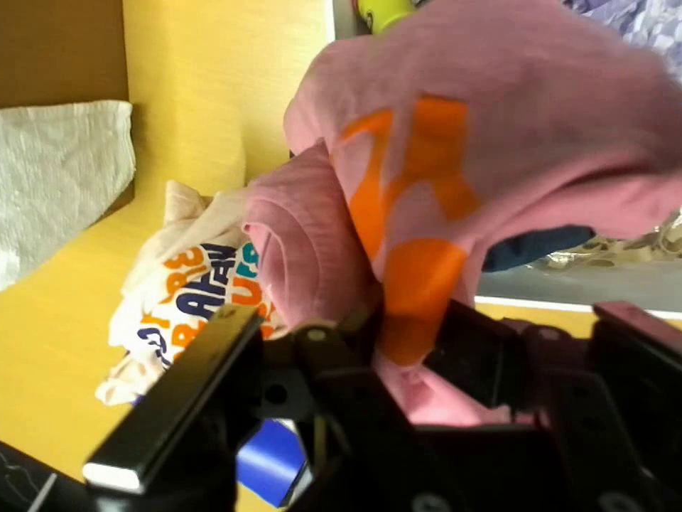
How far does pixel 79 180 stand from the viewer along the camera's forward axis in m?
0.59

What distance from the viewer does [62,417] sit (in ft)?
3.62

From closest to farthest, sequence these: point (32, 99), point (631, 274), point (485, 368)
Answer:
point (485, 368) < point (631, 274) < point (32, 99)

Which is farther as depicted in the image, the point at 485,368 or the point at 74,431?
the point at 74,431

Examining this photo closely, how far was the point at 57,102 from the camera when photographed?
1.853ft

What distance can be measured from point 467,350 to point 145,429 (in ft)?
0.29

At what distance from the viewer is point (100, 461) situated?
0.264 feet

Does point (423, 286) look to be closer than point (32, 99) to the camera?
Yes

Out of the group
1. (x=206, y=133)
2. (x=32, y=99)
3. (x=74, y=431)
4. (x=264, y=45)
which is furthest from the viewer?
(x=74, y=431)

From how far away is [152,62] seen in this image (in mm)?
656

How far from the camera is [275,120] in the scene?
2.100 feet

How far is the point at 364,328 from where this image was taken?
13.5 centimetres

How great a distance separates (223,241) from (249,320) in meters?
0.42

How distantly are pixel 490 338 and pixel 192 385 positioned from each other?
7.8cm

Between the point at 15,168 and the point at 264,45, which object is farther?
the point at 264,45

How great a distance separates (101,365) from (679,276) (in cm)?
92.5

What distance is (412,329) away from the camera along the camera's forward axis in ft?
0.47

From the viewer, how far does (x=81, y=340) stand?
37.93 inches

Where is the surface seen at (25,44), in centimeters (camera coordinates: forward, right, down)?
(50.8, -31.7, -21.3)

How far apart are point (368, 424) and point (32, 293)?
1.04 m

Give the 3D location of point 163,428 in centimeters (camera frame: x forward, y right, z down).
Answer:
(8.8, -3.1, 3.0)

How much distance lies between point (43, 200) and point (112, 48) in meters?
0.21

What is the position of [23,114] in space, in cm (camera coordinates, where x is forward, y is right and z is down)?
(50.8, -32.0, -14.3)
